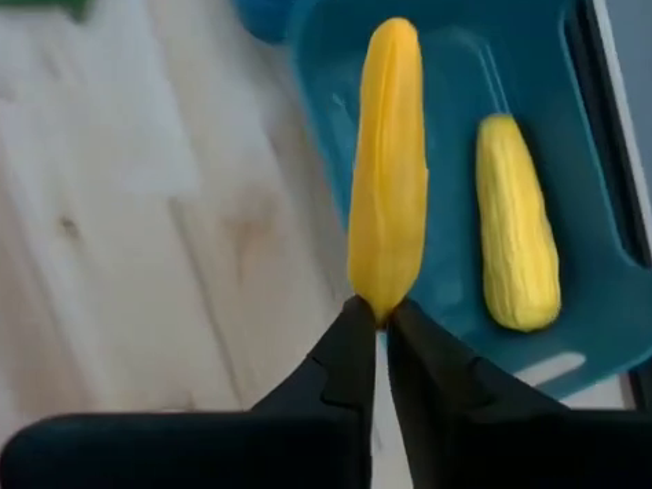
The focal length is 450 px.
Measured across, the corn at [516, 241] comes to 36 mm.
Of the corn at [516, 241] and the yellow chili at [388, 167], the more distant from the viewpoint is the corn.
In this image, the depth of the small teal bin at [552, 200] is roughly 265 mm.
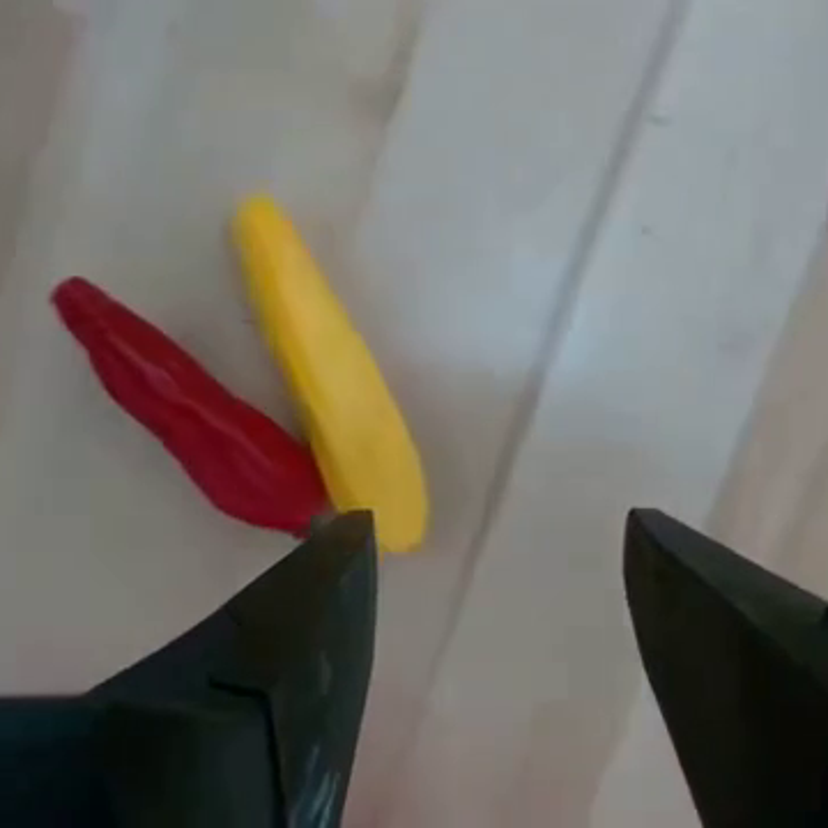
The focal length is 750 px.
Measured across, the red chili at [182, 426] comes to 14 mm.
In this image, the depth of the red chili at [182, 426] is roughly 123 mm.
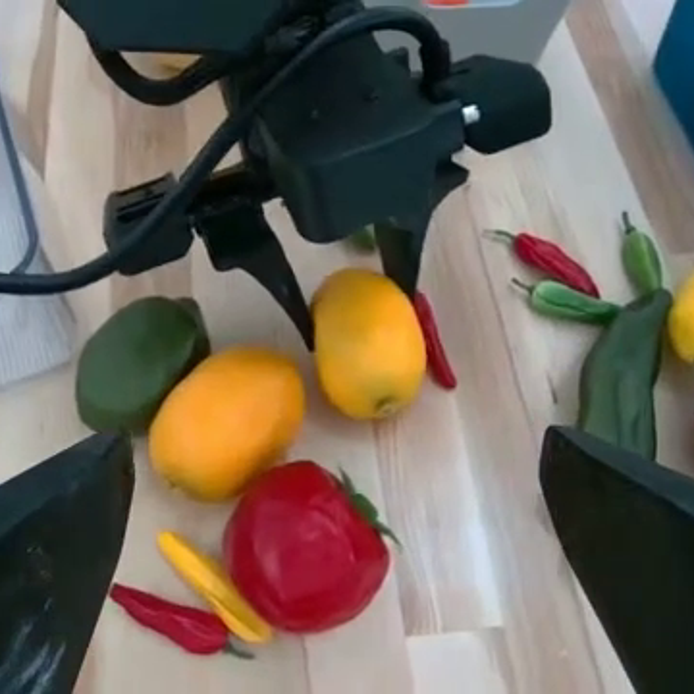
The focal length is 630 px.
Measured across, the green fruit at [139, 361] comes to 45 mm.
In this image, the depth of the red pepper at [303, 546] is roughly 234 mm.
